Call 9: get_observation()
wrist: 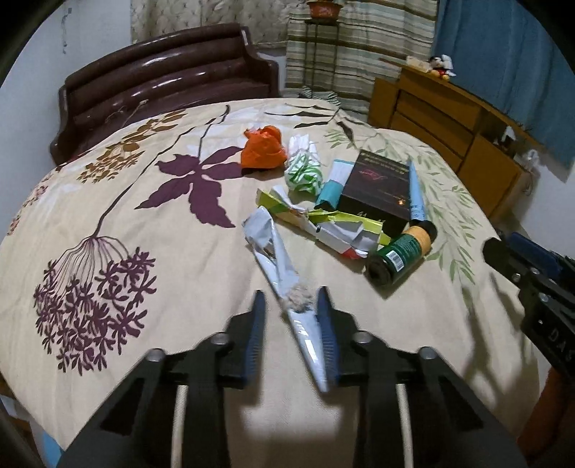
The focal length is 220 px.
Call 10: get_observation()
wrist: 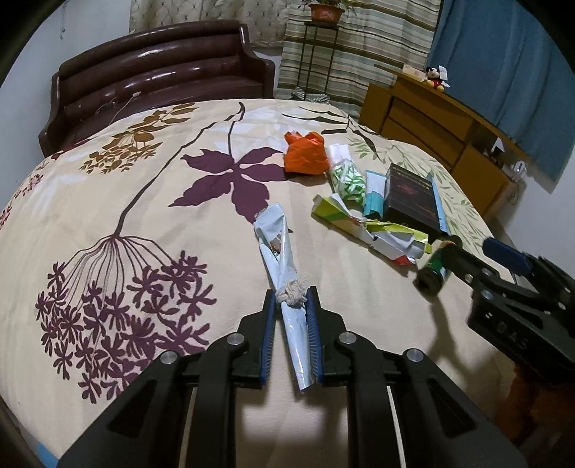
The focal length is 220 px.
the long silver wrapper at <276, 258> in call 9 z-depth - 0.129 m
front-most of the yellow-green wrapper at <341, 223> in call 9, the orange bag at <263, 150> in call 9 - the yellow-green wrapper
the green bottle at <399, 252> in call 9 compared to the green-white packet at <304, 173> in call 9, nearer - the green bottle
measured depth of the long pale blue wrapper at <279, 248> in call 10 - 0.136 m
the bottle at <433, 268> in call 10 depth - 0.133 m
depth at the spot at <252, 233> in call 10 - 0.157 m
